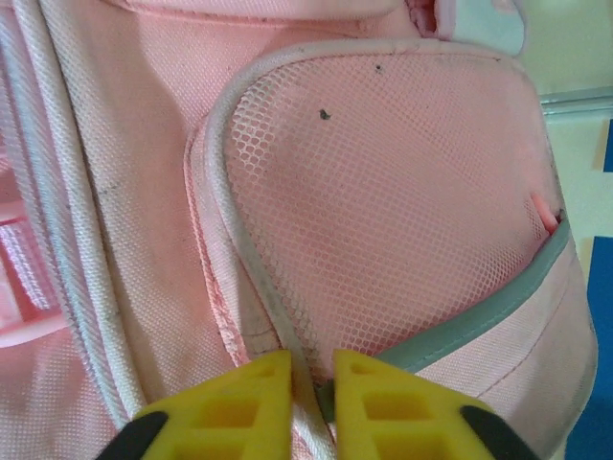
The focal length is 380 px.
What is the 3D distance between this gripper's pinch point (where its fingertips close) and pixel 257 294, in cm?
2.3

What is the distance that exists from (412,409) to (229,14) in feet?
0.378

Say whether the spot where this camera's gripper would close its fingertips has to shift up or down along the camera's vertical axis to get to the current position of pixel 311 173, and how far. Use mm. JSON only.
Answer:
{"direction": "up", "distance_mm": 51}

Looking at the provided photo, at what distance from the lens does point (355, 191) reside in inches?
4.53

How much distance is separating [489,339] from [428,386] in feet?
0.282

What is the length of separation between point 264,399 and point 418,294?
0.070 m

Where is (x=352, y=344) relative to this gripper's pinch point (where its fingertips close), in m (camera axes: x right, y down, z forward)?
(0.011, -0.003, 0.012)

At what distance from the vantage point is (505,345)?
0.494 feet

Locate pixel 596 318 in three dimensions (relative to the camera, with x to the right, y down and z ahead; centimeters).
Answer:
(42.4, 13.1, 54.7)

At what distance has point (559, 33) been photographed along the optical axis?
1.776ft

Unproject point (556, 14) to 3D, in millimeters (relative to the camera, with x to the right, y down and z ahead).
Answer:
(346, -297, 516)

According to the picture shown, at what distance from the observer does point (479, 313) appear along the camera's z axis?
133 millimetres

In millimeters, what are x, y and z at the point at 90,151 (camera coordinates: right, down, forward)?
(-50, -18, 87)

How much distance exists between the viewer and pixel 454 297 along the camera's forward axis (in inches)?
5.16

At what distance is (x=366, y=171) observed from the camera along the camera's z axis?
118 millimetres

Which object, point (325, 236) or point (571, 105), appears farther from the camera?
point (571, 105)

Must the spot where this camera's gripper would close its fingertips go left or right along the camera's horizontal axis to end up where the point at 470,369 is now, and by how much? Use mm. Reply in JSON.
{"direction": "right", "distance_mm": 58}

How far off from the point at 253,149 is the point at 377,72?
0.058 m

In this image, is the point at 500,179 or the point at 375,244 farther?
the point at 500,179

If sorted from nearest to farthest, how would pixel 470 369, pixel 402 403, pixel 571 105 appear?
pixel 402 403 < pixel 470 369 < pixel 571 105

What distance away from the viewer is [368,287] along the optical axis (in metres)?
0.113

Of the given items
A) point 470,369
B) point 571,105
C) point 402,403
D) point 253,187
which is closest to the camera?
point 402,403

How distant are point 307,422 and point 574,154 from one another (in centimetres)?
73.3

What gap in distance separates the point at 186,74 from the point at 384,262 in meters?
0.081

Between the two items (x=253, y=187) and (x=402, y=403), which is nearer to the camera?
(x=402, y=403)

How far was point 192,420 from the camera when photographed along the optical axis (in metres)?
0.062

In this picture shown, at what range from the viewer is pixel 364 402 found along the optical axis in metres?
0.068
